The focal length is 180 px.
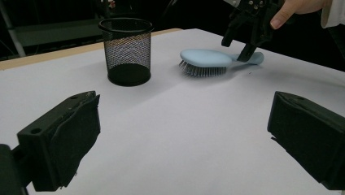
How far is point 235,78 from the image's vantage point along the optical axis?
15.04 inches

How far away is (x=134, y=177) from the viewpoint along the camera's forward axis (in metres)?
0.18

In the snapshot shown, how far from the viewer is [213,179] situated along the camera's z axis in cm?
18.9

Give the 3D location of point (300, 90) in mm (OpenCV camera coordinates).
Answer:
(265, -15, 361)

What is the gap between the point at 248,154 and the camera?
0.22 meters

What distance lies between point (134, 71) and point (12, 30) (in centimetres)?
146.8

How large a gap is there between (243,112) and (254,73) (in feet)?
0.54

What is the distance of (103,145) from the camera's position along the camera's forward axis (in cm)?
21.1

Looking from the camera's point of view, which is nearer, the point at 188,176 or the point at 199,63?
the point at 188,176

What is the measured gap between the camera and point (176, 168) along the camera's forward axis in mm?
197

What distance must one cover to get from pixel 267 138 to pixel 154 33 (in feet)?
1.75

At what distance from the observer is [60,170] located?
6.3 centimetres

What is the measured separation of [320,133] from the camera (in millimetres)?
66

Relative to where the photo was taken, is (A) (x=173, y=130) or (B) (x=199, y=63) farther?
(B) (x=199, y=63)

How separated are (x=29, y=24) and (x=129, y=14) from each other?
88.8 centimetres

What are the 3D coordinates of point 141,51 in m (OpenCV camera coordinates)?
(-0.052, -0.077, 0.293)

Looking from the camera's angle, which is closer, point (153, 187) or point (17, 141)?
point (153, 187)
